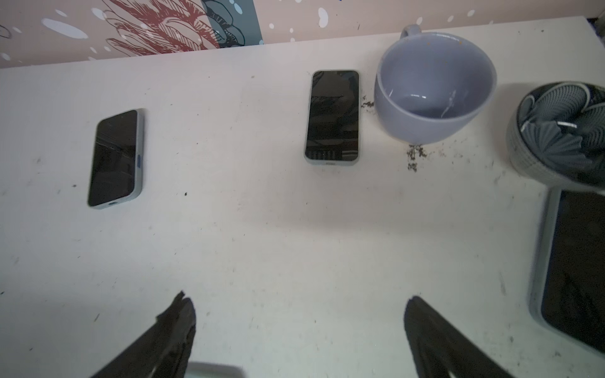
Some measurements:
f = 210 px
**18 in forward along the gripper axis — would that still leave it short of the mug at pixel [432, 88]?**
no

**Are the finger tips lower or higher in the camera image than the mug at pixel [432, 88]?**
lower

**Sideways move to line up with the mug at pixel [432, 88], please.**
right by 6.9 in

